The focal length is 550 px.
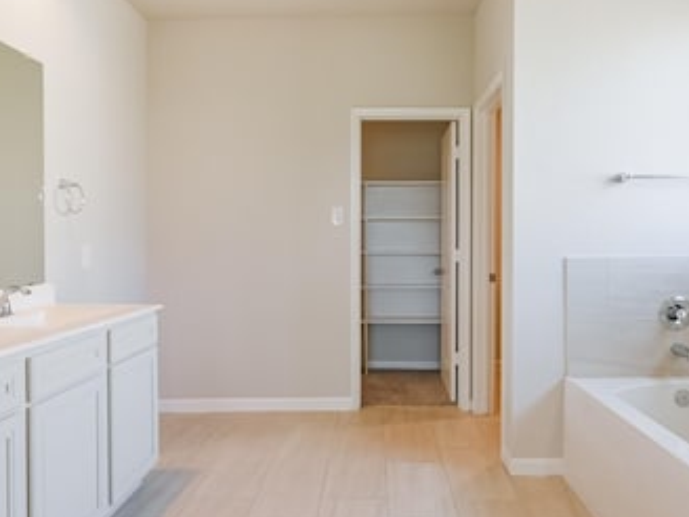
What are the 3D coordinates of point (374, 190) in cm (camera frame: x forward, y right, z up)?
(469, 27, 59)

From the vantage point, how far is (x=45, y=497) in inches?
70.3

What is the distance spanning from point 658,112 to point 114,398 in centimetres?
270

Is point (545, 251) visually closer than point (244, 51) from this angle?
Yes

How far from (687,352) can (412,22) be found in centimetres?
253

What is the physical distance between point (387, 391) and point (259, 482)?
5.52 feet

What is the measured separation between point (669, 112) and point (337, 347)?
2.35m

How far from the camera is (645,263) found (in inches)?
101

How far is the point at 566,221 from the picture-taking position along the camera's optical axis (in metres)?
2.60

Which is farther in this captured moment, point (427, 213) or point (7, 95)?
point (427, 213)

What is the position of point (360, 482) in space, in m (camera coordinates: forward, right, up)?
(2.65, 0.08, -1.04)

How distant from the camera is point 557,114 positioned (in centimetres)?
256

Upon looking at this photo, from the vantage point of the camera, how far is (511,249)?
2644 millimetres

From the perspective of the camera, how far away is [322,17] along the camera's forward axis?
358 centimetres

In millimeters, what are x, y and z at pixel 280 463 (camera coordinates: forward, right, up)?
(2894, -321, -1035)

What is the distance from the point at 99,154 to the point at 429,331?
2.98 metres

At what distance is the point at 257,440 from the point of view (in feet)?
10.6

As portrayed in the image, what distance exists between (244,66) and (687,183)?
8.83ft

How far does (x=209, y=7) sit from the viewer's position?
11.3 feet

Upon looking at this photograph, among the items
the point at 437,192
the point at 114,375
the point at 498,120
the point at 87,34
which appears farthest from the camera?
the point at 437,192

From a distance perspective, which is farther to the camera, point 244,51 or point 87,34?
point 244,51

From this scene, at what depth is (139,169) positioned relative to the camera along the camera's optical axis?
11.8ft

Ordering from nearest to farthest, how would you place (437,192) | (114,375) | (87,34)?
1. (114,375)
2. (87,34)
3. (437,192)
